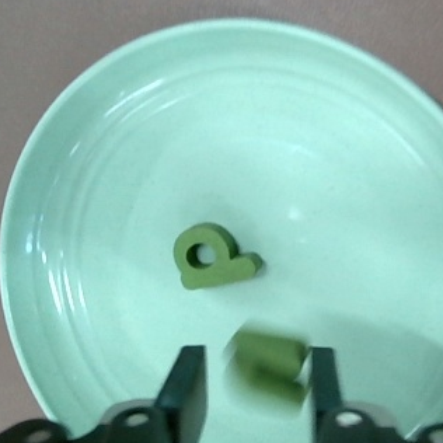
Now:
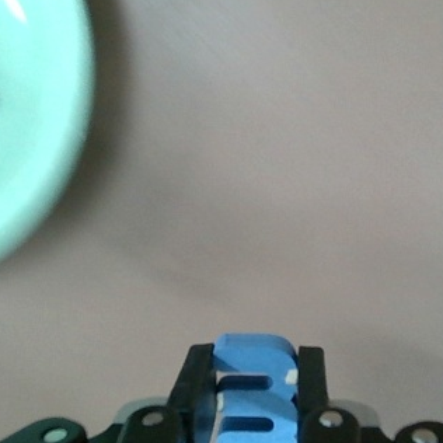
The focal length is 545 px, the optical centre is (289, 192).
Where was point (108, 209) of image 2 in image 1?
out of view
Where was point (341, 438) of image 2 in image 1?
on the gripper
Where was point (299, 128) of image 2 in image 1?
out of view
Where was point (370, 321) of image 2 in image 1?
out of view
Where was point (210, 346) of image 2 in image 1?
on the gripper
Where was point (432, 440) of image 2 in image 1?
on the gripper
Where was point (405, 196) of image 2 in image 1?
out of view
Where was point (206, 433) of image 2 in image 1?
on the gripper
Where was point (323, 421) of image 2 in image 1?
on the gripper
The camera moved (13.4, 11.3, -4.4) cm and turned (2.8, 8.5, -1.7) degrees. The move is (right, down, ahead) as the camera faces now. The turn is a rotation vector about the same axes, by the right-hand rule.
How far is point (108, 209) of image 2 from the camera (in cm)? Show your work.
Match in image 1: out of view, so can't triangulate
Depth ≈ 25.3 cm
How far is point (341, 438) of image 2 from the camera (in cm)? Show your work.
Match in image 1: it moves with the camera, so can't triangulate
Depth ≈ 11.1 cm
